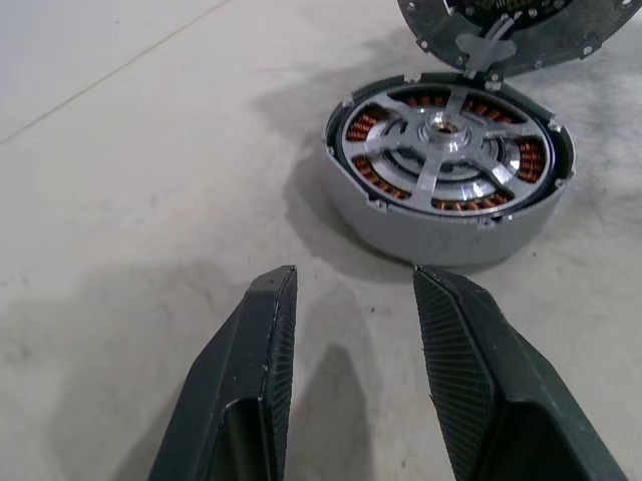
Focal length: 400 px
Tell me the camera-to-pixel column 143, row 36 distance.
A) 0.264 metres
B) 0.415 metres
A) 0.264 metres
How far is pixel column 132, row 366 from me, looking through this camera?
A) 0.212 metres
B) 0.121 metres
B) 0.121 metres
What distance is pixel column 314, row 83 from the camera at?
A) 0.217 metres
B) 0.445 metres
A) 0.217 metres
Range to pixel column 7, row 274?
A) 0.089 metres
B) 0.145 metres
B) 0.145 metres
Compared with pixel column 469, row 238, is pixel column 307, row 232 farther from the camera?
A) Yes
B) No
A) Yes
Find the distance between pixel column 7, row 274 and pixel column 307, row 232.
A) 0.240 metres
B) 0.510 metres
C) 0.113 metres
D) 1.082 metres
C) 0.113 metres
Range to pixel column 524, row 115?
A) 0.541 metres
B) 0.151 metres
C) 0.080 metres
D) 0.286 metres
B) 0.151 metres
